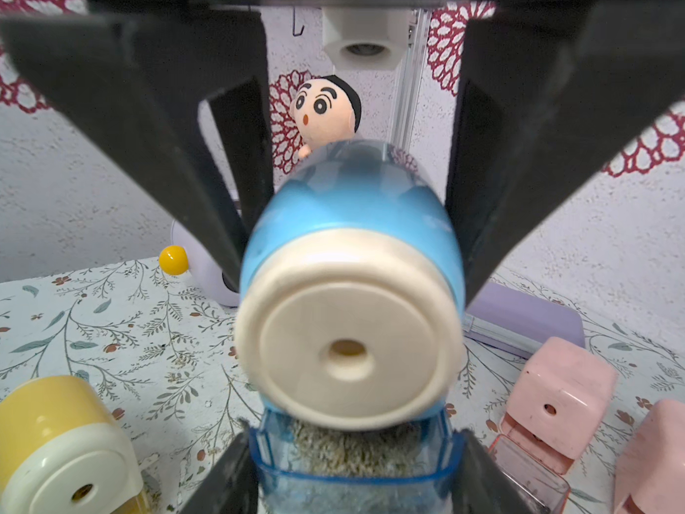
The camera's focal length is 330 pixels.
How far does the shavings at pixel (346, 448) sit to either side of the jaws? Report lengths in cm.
0.3 left
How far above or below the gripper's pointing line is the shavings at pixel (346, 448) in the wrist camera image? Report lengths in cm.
1.2 up
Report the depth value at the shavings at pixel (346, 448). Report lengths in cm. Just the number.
8.3
